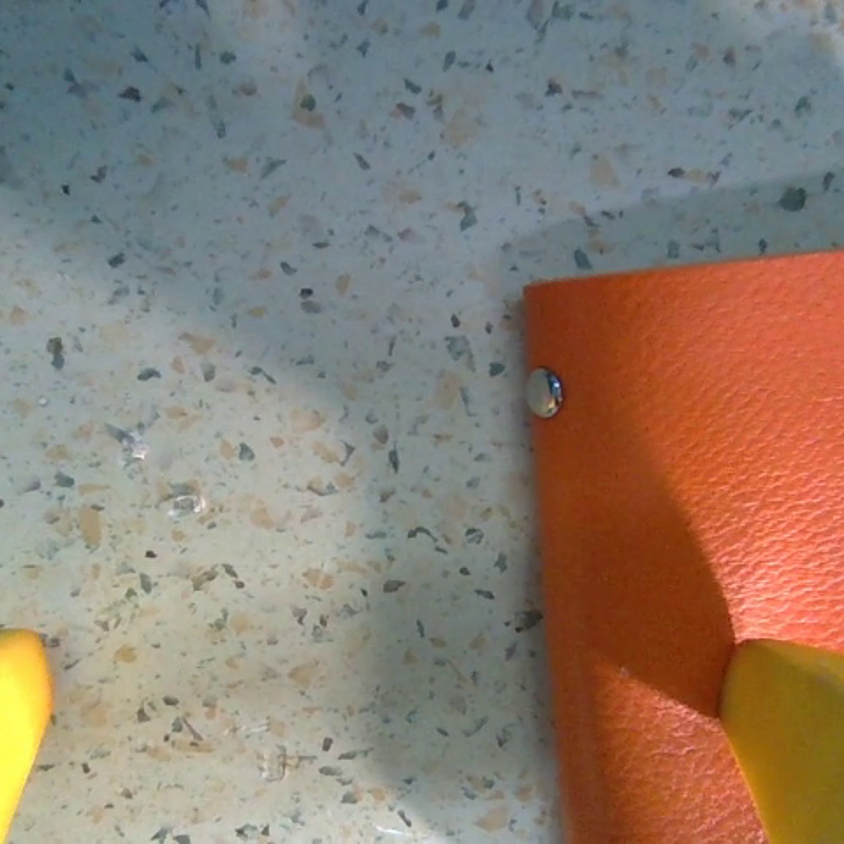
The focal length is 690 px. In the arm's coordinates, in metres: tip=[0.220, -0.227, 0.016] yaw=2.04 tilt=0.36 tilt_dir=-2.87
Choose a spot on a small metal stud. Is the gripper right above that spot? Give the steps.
Small metal stud: at (544, 391)
Where the gripper would land: (381, 646)
Gap right in the image: about 0.020 m
Gap up in the image: about 0.039 m
Image right, in the arm's axes = (cos(yaw), sin(yaw)) = (cos(2.04), sin(2.04)) = (-0.452, 0.892)
Image up, in the arm's axes = (-sin(yaw), cos(yaw)) = (-0.892, -0.452)
Move = gap right * image right + gap up * image up = 0.020 * (-0.452, 0.892) + 0.039 * (-0.892, -0.452) = (-0.044, 0.000) m
Goal = tip + move = (0.220, -0.227) + (-0.044, 0.000) = (0.176, -0.227) m
Length of the move = sqrt((-0.044)^2 + 0.000^2) = 0.044 m
Lined up (within 0.02 m)? 0.044 >= 0.02, so no
